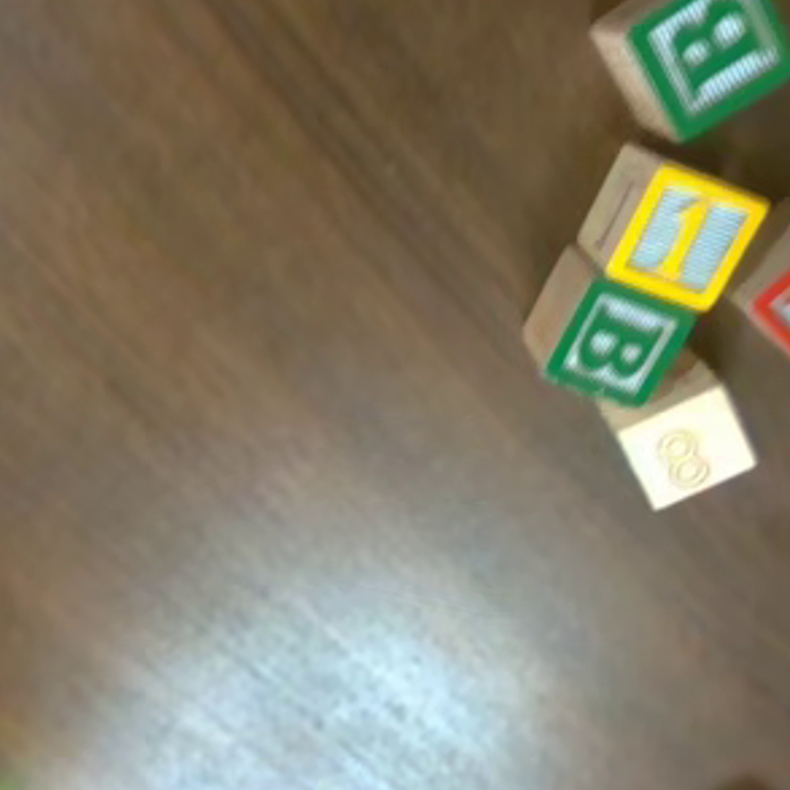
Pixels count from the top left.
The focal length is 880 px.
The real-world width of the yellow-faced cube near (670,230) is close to 3.9 cm.
